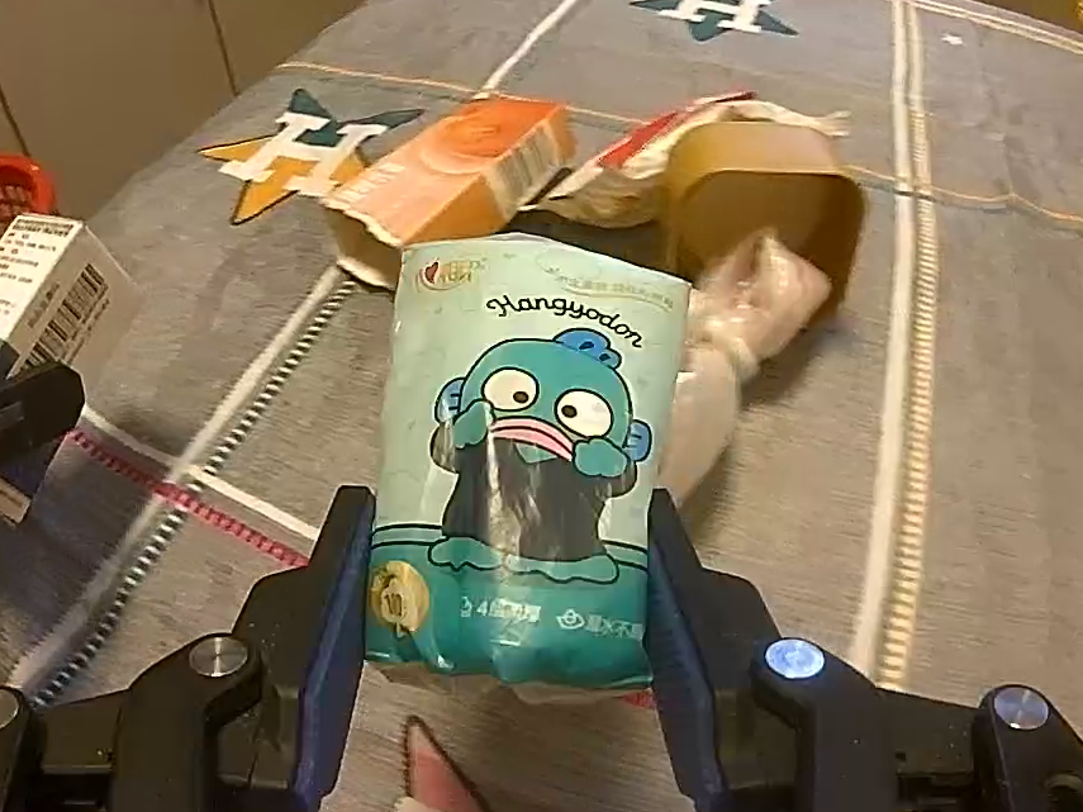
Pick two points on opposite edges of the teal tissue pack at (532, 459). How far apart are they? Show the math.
Actual size: about 4.1 cm
Edge pixels: (383, 443), (656, 474)
Apparent size = sqrt((656 - 383)^2 + (474 - 443)^2) = 275 px
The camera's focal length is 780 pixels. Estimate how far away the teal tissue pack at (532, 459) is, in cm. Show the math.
Distance from the camera = focal length * actual size / apparent size = 780 * 4.1 / 275 = 11.6 cm
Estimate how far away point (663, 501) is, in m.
0.113
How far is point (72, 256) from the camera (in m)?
0.181
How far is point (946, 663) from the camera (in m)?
0.166
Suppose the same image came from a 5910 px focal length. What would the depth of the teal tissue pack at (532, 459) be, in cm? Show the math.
Distance from the camera = focal length * actual size / apparent size = 5910 * 4.1 / 275 = 88.1 cm
